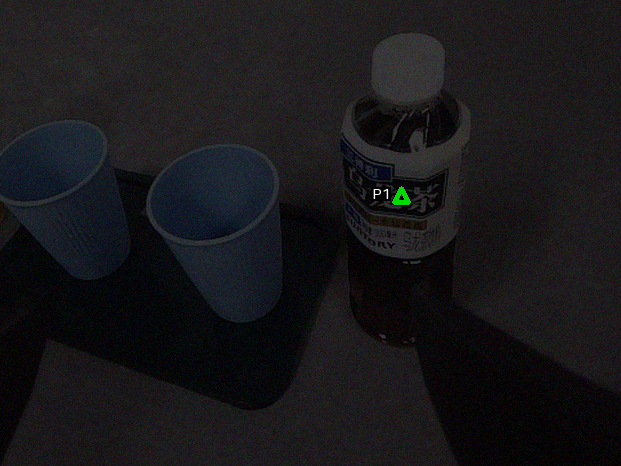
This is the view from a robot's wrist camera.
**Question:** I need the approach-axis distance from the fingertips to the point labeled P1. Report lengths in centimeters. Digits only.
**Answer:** 14.6

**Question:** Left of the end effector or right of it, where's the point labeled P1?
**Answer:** right

